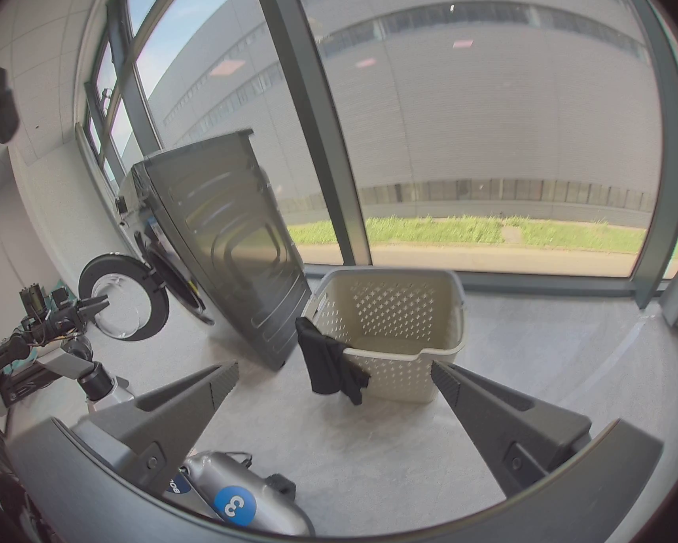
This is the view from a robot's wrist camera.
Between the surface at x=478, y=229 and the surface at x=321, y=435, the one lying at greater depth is the surface at x=478, y=229.
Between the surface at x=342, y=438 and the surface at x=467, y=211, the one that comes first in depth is the surface at x=342, y=438.
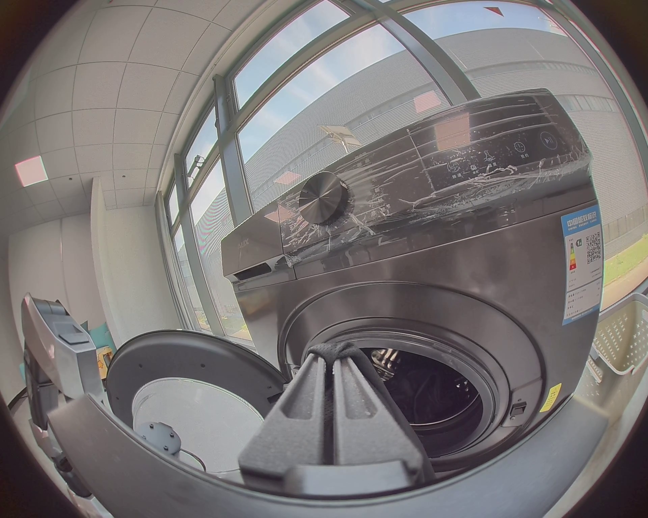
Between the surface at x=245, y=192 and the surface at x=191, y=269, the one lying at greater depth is the surface at x=191, y=269.
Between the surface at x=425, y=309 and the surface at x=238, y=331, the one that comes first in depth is the surface at x=425, y=309.
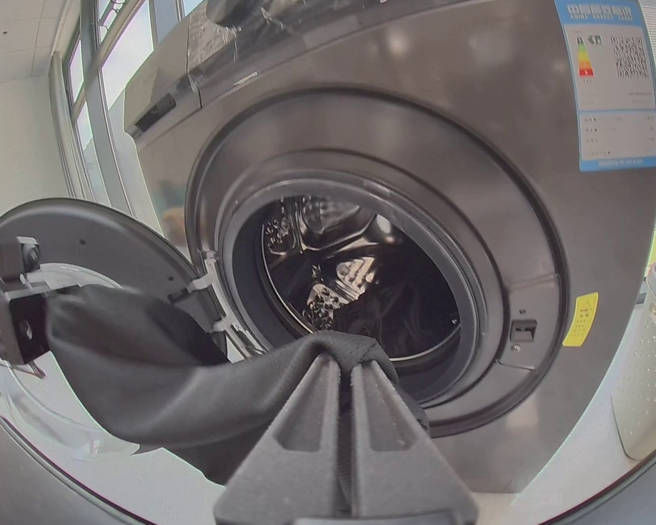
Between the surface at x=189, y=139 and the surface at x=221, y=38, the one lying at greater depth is the surface at x=189, y=139.
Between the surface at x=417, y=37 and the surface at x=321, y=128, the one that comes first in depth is the surface at x=417, y=37.
